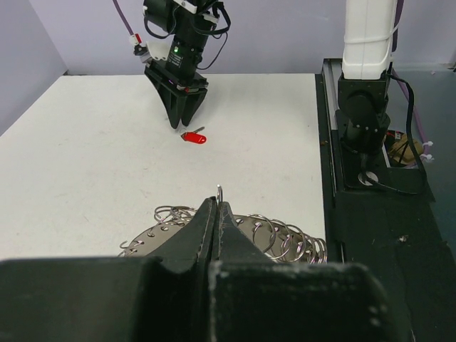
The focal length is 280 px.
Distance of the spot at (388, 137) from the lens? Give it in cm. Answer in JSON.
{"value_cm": 51.0}

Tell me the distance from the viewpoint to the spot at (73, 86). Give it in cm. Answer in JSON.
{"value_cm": 74.2}

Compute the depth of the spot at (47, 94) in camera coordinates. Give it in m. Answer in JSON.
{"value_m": 0.731}

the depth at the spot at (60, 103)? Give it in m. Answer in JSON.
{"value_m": 0.693}

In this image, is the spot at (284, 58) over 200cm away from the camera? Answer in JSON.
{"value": false}

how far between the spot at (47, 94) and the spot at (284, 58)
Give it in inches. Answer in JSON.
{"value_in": 24.6}

